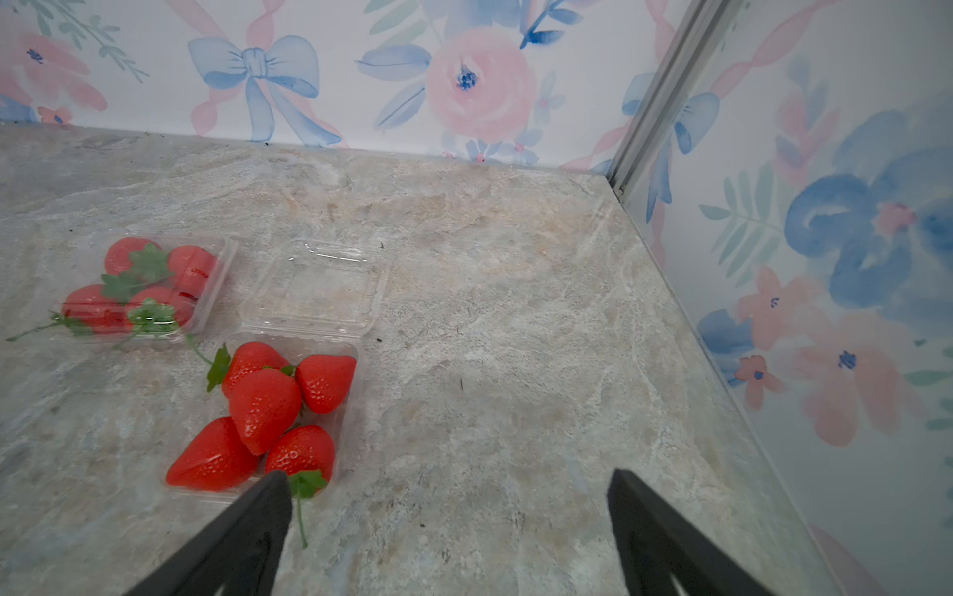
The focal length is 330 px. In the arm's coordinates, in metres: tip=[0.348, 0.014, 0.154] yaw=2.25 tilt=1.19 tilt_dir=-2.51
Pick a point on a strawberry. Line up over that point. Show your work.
Strawberry: at (216, 464)
Spot straight below the gripper: (427, 554)
Gap right in the image ≈ -0.122 m
Gap up in the image ≈ 0.032 m
Image right, in the arm's axes = (cos(yaw), sin(yaw)) = (cos(2.25), sin(2.25)) = (-0.628, 0.778)
Image up, in the arm's axes = (-sin(yaw), cos(yaw)) = (-0.778, -0.628)
Move = gap right × image right + gap up × image up = -0.122 × (-0.628, 0.778) + 0.032 × (-0.778, -0.628) = (0.052, -0.115) m
Target = tip + move = (0.348, 0.014) + (0.052, -0.115) = (0.400, -0.101) m
Length of the move = √(0.052² + (-0.115)²) = 0.126 m
Lined up before the move (within 0.02 m)? 0.126 ≥ 0.02, so no
